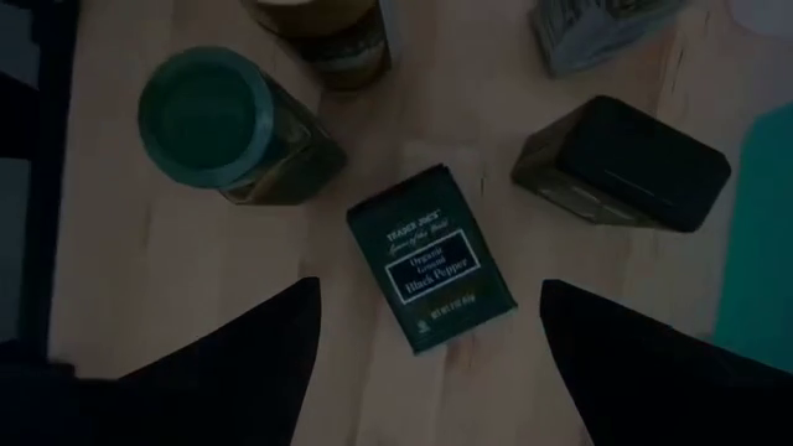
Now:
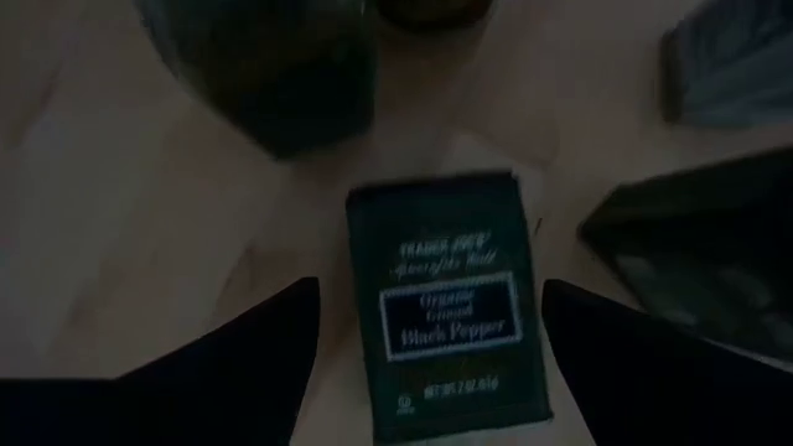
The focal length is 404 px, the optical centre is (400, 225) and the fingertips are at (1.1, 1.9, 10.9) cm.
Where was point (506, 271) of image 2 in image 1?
[457, 229]
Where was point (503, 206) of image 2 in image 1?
[443, 189]
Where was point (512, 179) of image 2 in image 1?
[444, 168]
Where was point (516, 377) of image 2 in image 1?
[484, 289]
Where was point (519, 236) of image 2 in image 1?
[460, 204]
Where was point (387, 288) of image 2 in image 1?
[388, 263]
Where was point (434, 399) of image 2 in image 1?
[439, 318]
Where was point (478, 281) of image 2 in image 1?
[441, 240]
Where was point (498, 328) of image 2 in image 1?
[464, 264]
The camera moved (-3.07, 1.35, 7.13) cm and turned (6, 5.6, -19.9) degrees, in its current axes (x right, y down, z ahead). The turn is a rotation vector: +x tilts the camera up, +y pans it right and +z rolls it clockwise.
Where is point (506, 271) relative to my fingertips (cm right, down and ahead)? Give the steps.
Match in image 1: (457, 229)
Lens distortion: small
With the camera's turn undone = (457, 229) rotated by (-6, -5.6, 19.9) degrees = (406, 283)
Shift in x = 406 - 506 = -100 px
Pixels from centre = 406 - 400 = 6 px
Depth = (focal length · move right - pixels from centre · move ahead) / shift = (404 · (-3.07) - 6 · 7.13) / (-100) = (-1240.28 - 42.78) / (-100) = -1283.06 / (-100) = 12.8 cm
Right of the camera = (x - centre x) · depth / focal length = (506 - 400) · 12.8 / 404 = 3.4 cm
Down from the camera = (y - centre y) · depth / focal length = (271 - 225) · 12.8 / 404 = 1.5 cm
From the fingertips = (right, down, depth) - fingertips = (3.4, 1.5, 12.8) - (1.1, 1.9, 10.9) = (2.3, -0.4, 1.9) cm
Between the fingers? no
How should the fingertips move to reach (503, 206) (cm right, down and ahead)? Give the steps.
Match in image 1: (443, 189)
Lens distortion: small
With the camera's turn undone = (443, 189) rotated by (-6, -5.6, 19.9) degrees = (406, 241)
Shift in x = 406 - 503 = -97 px
Pixels from centre = 406 - 400 = 6 px
Depth = (focal length · move right - pixels from centre · move ahead) / shift = (404 · (-3.07) - 6 · 7.13) / (-97) = (-1240.28 - 42.78) / (-97) = -1283.06 / (-97) = 13.2 cm
Right of the camera = (x - centre x) · depth / focal length = (503 - 400) · 13.2 / 404 = 3.4 cm
Down from the camera = (y - centre y) · depth / focal length = (206 - 225) · 13.2 / 404 = -0.6 cm
From the fingertips = (right, down, depth) - fingertips = (3.4, -0.6, 13.2) - (1.1, 1.9, 10.9) = (2.3, -2.5, 2.3) cm
Between the fingers? no
